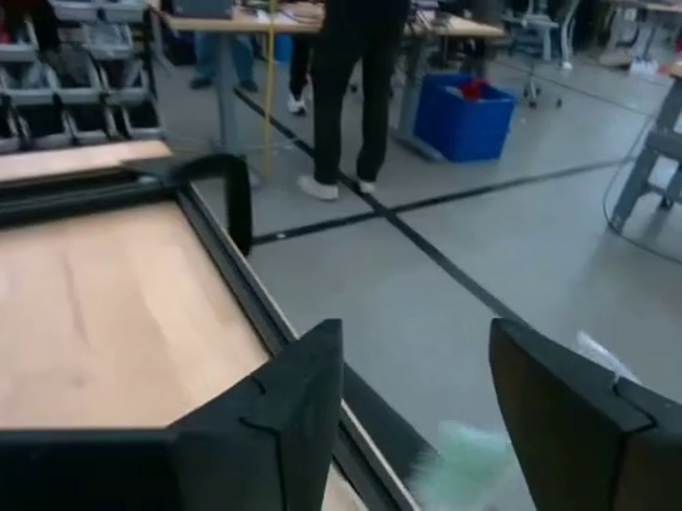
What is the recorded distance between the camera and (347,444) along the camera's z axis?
286 millimetres

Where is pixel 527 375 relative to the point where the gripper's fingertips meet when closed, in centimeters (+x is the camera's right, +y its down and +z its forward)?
(1.7, 0.3, -2.6)

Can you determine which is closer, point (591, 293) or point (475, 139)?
point (591, 293)

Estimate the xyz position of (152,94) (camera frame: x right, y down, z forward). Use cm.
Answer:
(-79.1, -68.0, 198.4)

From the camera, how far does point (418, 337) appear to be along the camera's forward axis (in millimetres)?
1553

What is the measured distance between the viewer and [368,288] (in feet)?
5.748

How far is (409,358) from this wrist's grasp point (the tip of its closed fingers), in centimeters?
141.2

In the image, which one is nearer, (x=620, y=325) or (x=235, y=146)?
(x=620, y=325)

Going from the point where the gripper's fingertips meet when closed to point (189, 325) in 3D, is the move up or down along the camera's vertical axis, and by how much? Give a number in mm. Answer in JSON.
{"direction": "down", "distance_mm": 37}

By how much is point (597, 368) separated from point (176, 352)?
330 mm

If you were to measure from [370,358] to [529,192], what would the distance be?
1629mm

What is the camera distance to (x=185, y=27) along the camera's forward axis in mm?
1802

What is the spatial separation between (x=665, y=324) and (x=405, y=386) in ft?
3.669

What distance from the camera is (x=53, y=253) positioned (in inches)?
17.39

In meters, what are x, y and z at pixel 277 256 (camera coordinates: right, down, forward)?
(-0.253, 0.004, 1.883)

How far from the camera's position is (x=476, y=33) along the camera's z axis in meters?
2.483

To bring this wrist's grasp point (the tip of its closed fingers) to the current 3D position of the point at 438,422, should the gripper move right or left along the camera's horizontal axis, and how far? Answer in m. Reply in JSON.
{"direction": "right", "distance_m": 0.259}

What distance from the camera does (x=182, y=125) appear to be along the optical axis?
2.836 meters

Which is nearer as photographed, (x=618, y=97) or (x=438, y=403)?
(x=438, y=403)

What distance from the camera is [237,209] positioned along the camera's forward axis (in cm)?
58.2

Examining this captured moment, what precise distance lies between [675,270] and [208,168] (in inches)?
88.16

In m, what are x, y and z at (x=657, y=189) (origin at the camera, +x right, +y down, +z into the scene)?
(1.606, -0.336, 2.211)

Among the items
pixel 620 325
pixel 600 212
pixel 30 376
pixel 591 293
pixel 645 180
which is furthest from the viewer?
pixel 600 212

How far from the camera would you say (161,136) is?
207.9cm

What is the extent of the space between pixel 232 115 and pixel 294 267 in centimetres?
105.8

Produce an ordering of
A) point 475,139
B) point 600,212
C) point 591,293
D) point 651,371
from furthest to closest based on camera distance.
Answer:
1. point 475,139
2. point 600,212
3. point 591,293
4. point 651,371

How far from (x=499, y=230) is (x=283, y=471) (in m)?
2.274
